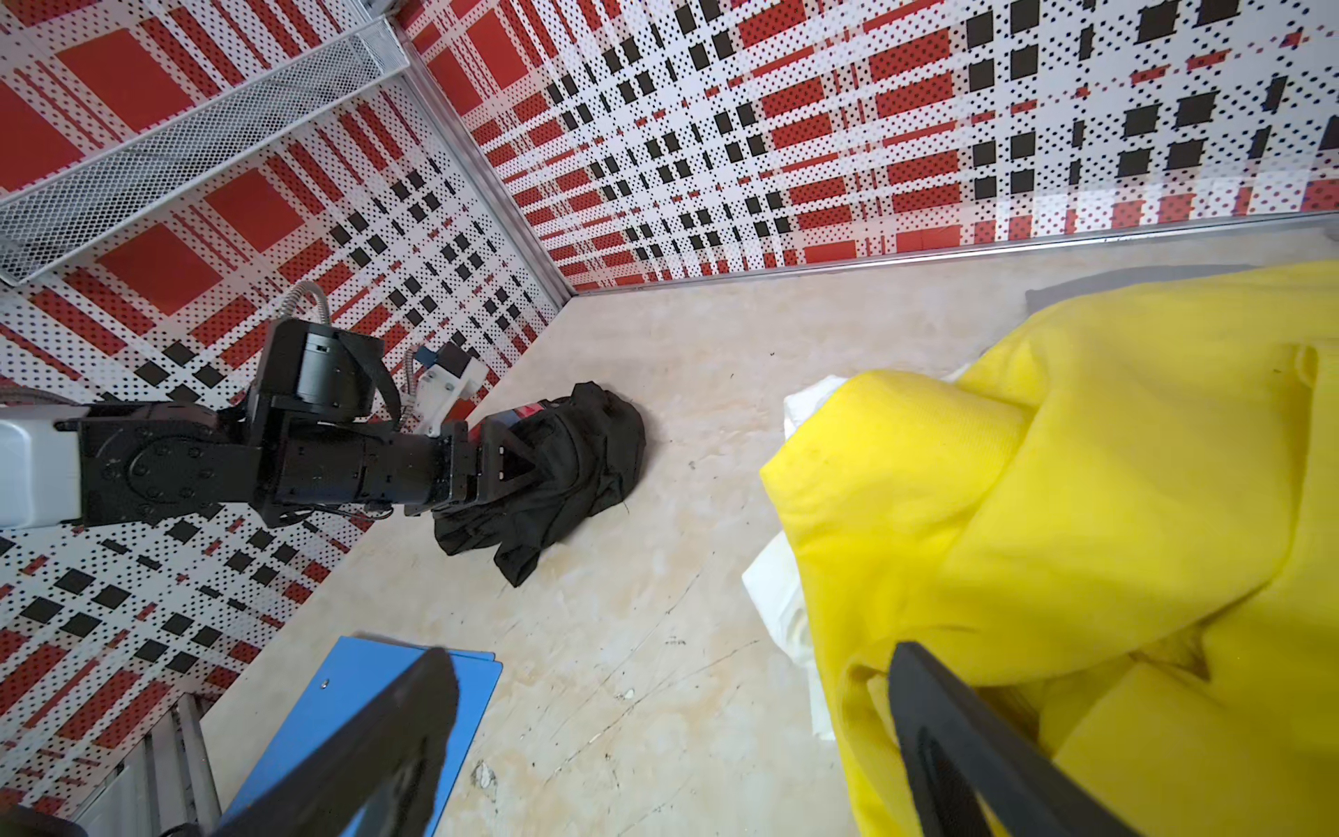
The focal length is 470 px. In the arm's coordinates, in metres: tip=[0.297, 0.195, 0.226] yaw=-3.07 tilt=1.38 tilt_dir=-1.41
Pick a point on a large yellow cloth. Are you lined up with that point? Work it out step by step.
Large yellow cloth: at (1086, 470)
Where the gripper would land if it went straight down: below the image
Error right in the image ≈ 0.122 m
Error up in the image ≈ 0.069 m
Image right, in the arm's axes = (cos(yaw), sin(yaw)) = (cos(-3.07), sin(-3.07)) = (-0.997, -0.072)
Image up, in the arm's axes = (-sin(yaw), cos(yaw)) = (0.072, -0.997)
Move = error right × image right + error up × image up = 0.122 × (-0.997, -0.072) + 0.069 × (0.072, -0.997) = (-0.117, -0.078) m
Goal = tip + move = (0.297, 0.195) + (-0.117, -0.078) = (0.180, 0.117) m
Distance to move = √((-0.117)² + (-0.078)²) = 0.141 m
Lined up (within 0.02 m)? 0.141 ≥ 0.02, so no
